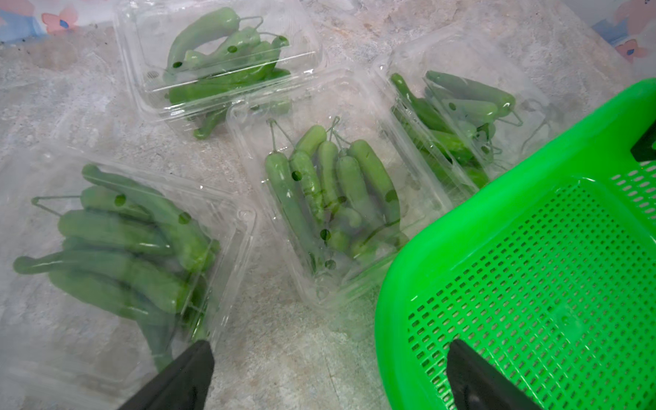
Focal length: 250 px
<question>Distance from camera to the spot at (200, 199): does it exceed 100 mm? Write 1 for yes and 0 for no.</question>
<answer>1</answer>
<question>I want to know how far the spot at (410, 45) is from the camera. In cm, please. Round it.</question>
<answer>34 cm</answer>
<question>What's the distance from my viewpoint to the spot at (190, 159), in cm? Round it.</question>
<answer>25 cm</answer>
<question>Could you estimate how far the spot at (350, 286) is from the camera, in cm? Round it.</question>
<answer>22 cm</answer>
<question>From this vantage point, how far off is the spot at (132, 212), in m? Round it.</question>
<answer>0.18 m</answer>
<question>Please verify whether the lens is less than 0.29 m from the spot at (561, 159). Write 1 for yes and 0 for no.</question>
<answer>1</answer>
